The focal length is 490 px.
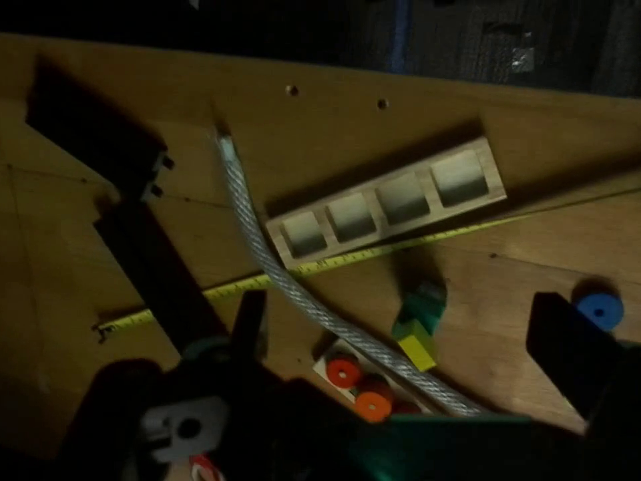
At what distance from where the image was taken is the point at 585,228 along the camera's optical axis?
0.41 m

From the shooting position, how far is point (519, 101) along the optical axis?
1.272 feet

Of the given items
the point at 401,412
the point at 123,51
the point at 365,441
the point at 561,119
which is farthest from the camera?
the point at 401,412

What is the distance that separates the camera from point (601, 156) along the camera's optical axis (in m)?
0.39

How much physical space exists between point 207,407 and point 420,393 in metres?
0.42

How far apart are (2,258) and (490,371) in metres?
0.58

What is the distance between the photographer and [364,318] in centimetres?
49.5

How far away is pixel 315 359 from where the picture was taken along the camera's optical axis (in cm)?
52.4

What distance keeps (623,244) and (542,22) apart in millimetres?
920

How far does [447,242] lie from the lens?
0.44 meters

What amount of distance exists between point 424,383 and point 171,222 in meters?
0.31

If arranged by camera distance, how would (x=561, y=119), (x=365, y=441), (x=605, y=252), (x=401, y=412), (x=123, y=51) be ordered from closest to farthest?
(x=365, y=441) < (x=561, y=119) < (x=605, y=252) < (x=123, y=51) < (x=401, y=412)

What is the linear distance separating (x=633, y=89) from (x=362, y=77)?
1.01 metres

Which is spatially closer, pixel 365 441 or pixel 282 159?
pixel 365 441

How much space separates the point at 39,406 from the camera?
679 mm

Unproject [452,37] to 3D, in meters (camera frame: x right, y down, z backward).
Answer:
(0.318, -0.493, -1.197)

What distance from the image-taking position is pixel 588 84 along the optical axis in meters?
1.15

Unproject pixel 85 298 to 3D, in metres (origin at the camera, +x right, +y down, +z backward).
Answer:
(-0.284, 0.070, -0.584)

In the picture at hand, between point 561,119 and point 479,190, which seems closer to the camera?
point 561,119

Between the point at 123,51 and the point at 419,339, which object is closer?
the point at 419,339

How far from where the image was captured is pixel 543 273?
0.43 m

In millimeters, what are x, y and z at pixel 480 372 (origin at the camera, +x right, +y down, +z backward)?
(156, 129, -484)

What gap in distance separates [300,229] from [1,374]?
1.694 feet
